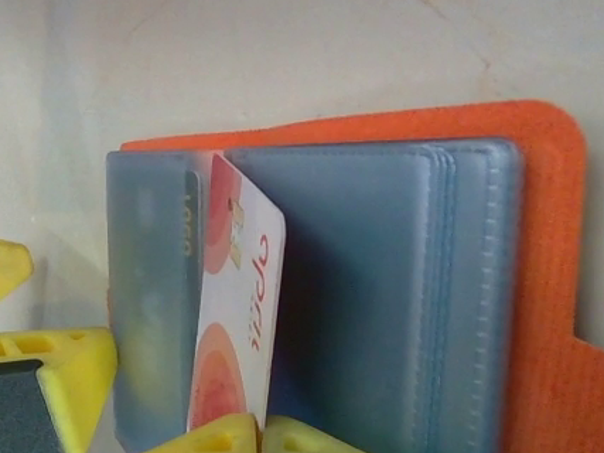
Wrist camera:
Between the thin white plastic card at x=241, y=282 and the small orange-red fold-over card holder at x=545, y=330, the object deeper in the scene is the thin white plastic card.
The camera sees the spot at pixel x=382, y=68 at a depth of 0.103 m.
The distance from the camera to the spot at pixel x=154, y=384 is 0.151 m.
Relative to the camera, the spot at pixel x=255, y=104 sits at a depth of 0.130 m.
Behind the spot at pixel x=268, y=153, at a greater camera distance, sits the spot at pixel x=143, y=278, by 0.043 m.
